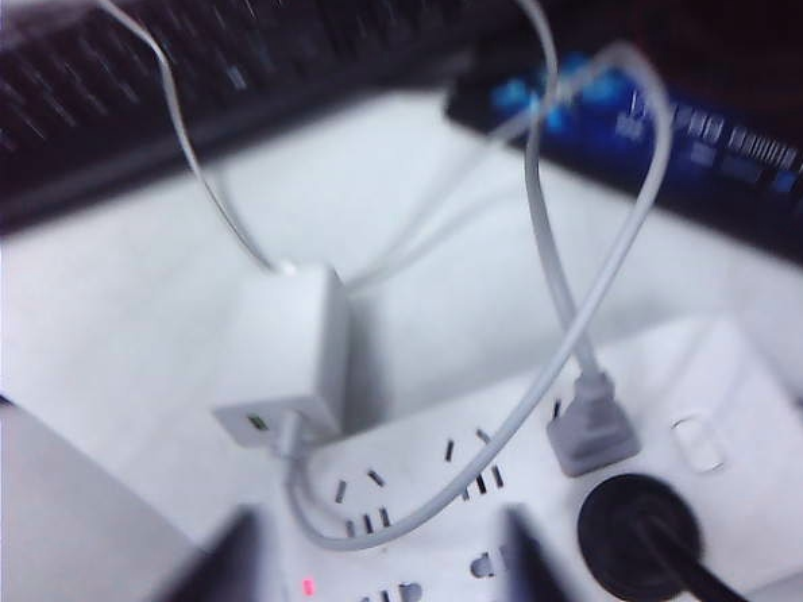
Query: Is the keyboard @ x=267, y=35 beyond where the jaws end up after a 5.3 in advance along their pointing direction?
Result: yes
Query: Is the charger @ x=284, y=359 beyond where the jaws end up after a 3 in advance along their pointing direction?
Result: yes
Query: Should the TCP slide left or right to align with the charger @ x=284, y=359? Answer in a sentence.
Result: To bring the tool in line with the charger @ x=284, y=359, nudge it left.
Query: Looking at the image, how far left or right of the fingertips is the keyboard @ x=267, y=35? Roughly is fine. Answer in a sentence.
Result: Centering the tool tip on the keyboard @ x=267, y=35 calls for a sideways translation of 4 in to the left.
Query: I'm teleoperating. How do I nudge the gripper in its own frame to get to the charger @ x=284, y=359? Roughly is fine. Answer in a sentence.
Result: Using the gripper's own axes, the move from the fingertips to the charger @ x=284, y=359 is 2 in to the left, 3 in down and 5 in forward.
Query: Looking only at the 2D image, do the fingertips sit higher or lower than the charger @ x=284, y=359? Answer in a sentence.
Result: In the 2D image, the fingertips appear lower than the charger @ x=284, y=359.
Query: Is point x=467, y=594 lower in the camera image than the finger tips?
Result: Yes.
